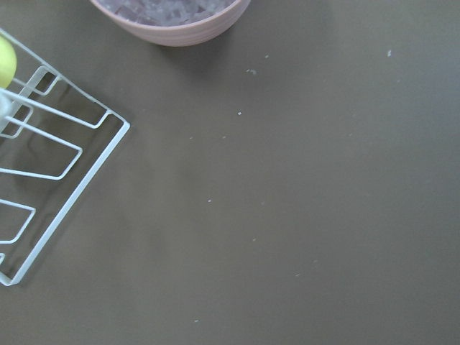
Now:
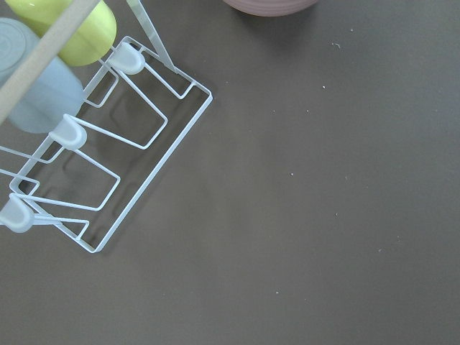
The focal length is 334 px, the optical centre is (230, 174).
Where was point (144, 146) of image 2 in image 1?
[58, 177]
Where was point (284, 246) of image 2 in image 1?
[200, 273]
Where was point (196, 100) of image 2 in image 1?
[113, 129]
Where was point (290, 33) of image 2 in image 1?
[206, 60]
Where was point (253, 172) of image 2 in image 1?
[169, 199]
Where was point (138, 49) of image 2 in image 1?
[53, 78]
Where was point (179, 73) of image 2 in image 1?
[96, 102]
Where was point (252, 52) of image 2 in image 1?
[169, 79]
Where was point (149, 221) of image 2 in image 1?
[66, 252]
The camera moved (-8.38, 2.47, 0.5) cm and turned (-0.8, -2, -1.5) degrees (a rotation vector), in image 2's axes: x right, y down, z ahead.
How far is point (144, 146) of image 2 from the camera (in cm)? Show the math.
Same point in image 1: (58, 177)
Lens distortion: small
Without the rotation = (58, 177) rotated by (0.8, 2, 1.5) degrees = (73, 168)
Disparity in x = 73 − 144 = -71 px
Pixels from centre = 73 − 230 = -157 px
Depth = (focal length × move right − pixels from centre × move ahead) / disparity = (334 × (-8.38) − (-157) × 0.5) / (-71) = (-2798.92 − (-78.5)) / (-71) = -2720.42 / (-71) = 38.3 cm
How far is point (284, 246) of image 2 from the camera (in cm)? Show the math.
Same point in image 1: (200, 273)
Lens distortion: small
Without the rotation = (200, 273) rotated by (0.8, 2, 1.5) degrees = (209, 267)
Disparity in x = 209 − 284 = -75 px
Pixels from centre = 209 − 230 = -21 px
Depth = (focal length × move right − pixels from centre × move ahead) / disparity = (334 × (-8.38) − (-21) × 0.5) / (-75) = (-2798.92 − (-10.5)) / (-75) = -2788.42 / (-75) = 37.2 cm
